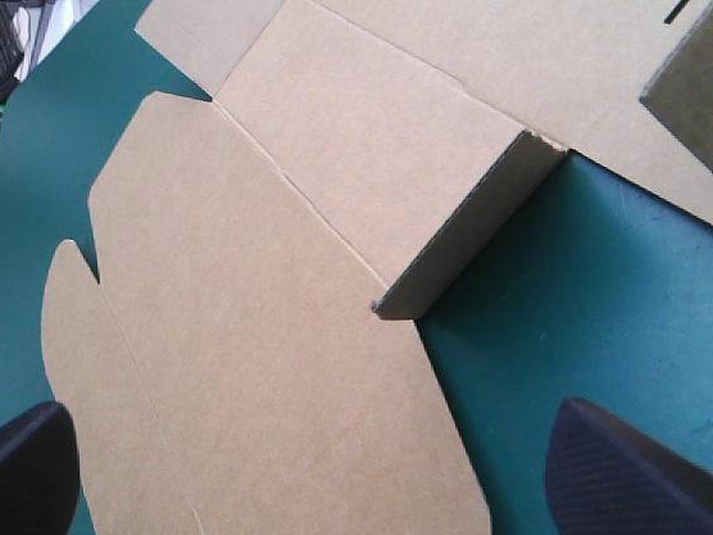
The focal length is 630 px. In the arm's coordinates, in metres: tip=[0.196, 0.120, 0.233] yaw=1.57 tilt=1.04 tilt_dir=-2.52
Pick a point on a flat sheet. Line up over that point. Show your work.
Flat sheet: at (278, 386)
Where the gripper would land: (612, 500)
Offset right in the image ≈ -0.167 m
Offset up in the image ≈ 0.065 m
Image right, in the arm's axes = (cos(yaw), sin(yaw)) = (cos(1.57), sin(1.57)) = (0.001, 1.000)
Image up, in the arm's axes = (-sin(yaw), cos(yaw)) = (-1.000, 0.001)
Move = offset right × image right + offset up × image up = -0.167 × (0.001, 1.000) + 0.065 × (-1.000, 0.001) = (-0.065, -0.167) m
New position = tip + move = (0.196, 0.120) + (-0.065, -0.167) = (0.131, -0.047) m
Distance to move = √((-0.065)² + (-0.167)²) = 0.179 m
Lined up before the move (within 0.02 m)? 0.179 ≥ 0.02, so no
